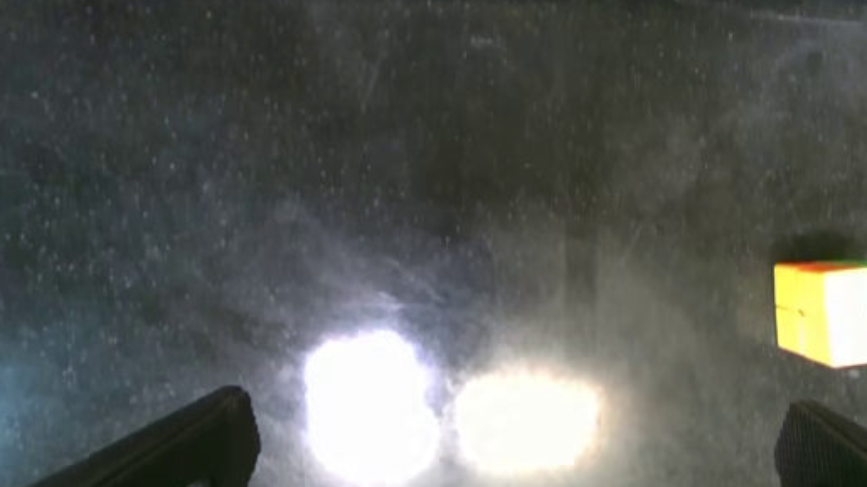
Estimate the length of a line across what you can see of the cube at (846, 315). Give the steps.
Real span ≈ 5.5 cm
Opposite edges: (846, 262), (846, 366)
Apparent span = 366 − 262 = 104 px
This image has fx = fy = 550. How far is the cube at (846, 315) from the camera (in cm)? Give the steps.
Distance = focal length × real span / apparent span = 550 × 5.5 / 104 = 29.1 cm
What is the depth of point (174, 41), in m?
0.300
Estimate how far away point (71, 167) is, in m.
0.295
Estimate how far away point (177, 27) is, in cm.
30.0
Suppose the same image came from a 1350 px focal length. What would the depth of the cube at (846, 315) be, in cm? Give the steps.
Distance = focal length × real span / apparent span = 1350 × 5.5 / 104 = 71.4 cm
